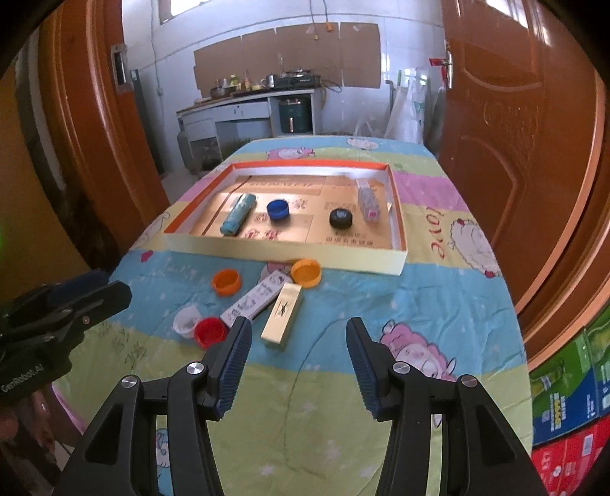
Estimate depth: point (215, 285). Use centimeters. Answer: ~23.4 centimeters
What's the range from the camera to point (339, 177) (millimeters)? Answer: ~391 millimeters
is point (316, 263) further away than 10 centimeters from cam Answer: yes
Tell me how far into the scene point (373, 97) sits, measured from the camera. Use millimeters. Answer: ~1611 millimeters
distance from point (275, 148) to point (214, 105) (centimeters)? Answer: ~143.2 centimeters
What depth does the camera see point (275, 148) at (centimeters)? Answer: ~57.6 centimeters
